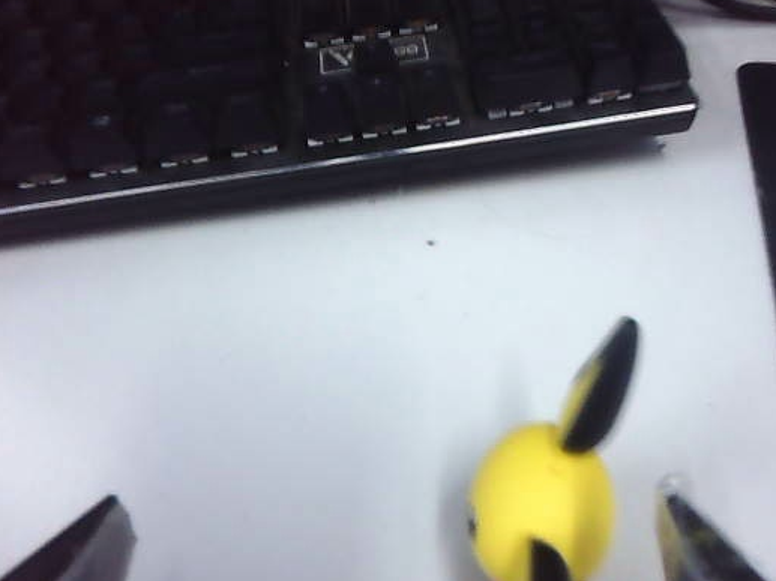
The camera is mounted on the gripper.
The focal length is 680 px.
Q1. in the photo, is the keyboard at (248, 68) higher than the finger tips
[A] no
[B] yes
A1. [B]

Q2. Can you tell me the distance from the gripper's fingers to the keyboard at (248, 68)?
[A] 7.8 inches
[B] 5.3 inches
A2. [A]

